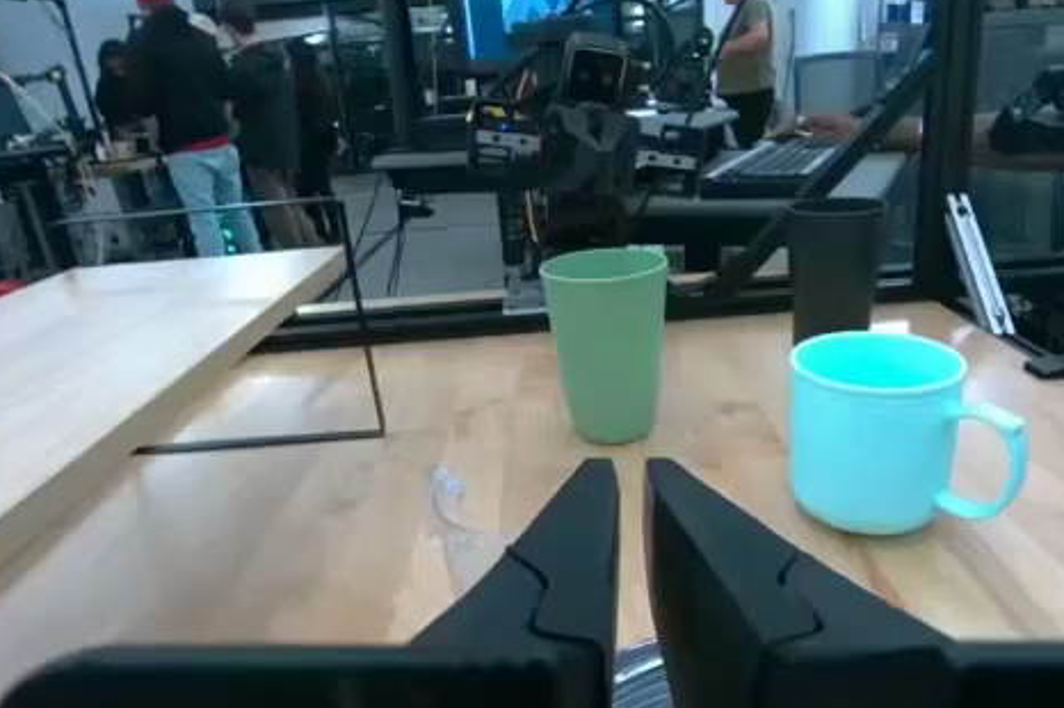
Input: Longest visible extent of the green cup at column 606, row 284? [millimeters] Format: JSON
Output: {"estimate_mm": 137}
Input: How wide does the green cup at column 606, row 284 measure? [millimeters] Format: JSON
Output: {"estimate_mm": 69}
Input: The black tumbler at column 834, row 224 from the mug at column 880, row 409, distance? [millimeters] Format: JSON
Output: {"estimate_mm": 248}
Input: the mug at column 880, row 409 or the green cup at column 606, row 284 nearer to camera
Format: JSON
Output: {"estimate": "mug"}
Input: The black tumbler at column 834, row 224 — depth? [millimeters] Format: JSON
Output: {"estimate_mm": 558}
